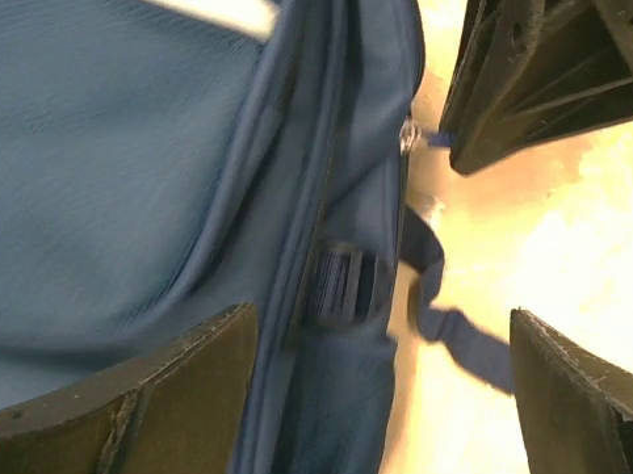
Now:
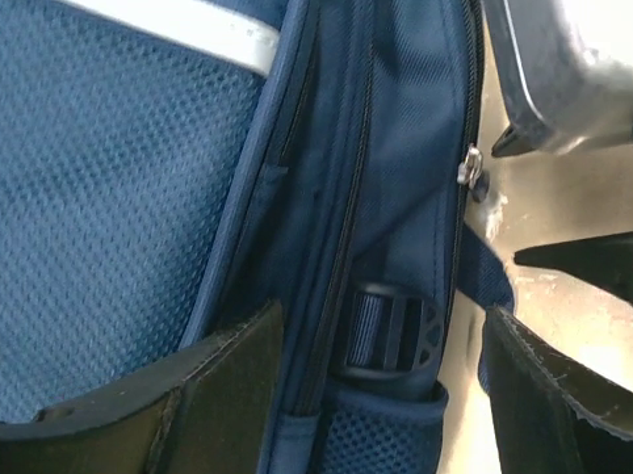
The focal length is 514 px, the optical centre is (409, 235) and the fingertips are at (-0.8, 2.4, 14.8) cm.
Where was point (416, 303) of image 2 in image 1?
[369, 259]
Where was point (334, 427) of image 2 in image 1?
[306, 370]
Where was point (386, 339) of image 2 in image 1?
[345, 291]
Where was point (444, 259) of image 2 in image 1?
[391, 220]
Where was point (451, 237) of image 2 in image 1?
[396, 201]
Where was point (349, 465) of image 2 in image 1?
[319, 406]
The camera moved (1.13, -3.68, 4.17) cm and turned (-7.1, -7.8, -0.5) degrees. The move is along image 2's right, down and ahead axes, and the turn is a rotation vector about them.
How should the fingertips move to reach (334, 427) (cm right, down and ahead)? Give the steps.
Same point in image 1: (306, 370)
Lens distortion: small
With the camera's turn undone = (306, 370) rotated by (7.1, 7.8, 0.5) degrees = (378, 301)
Shift in y = 301 - 427 = -126 px
Pixels from centre = 301 - 235 = 66 px
Depth = (focal length * move down - pixels from centre * move ahead) / shift = (514 * (-3.68) - 66 * 4.17) / (-126) = (-1891.52 - 275.22) / (-126) = -2166.74 / (-126) = 17.2 cm
Right of the camera = (x - centre x) * depth / focal length = (334 - 409) * 17.2 / 514 = -2.5 cm
Down from the camera = (y - centre y) * depth / focal length = (427 - 235) * 17.2 / 514 = 6.4 cm
Offset = (right, down, depth) - fingertips = (-2.5, 6.4, 17.2) - (-0.8, 2.4, 14.8) = (-1.7, 4.0, 2.4) cm
Between the fingers? no
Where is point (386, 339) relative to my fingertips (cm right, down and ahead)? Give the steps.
Same point in image 1: (345, 291)
Lens distortion: small
With the camera's turn undone = (345, 291) rotated by (7.1, 7.8, 0.5) degrees = (415, 227)
Shift in y = 227 - 339 = -112 px
Pixels from centre = 227 - 235 = -8 px
Depth = (focal length * move down - pixels from centre * move ahead) / shift = (514 * (-3.68) - (-8) * 4.17) / (-112) = (-1891.52 - (-33.36)) / (-112) = -1858.16 / (-112) = 16.6 cm
Right of the camera = (x - centre x) * depth / focal length = (386 - 409) * 16.6 / 514 = -0.7 cm
Down from the camera = (y - centre y) * depth / focal length = (339 - 235) * 16.6 / 514 = 3.4 cm
Offset = (right, down, depth) - fingertips = (-0.7, 3.4, 16.6) - (-0.8, 2.4, 14.8) = (0.1, 1.0, 1.8) cm
Between the fingers? no
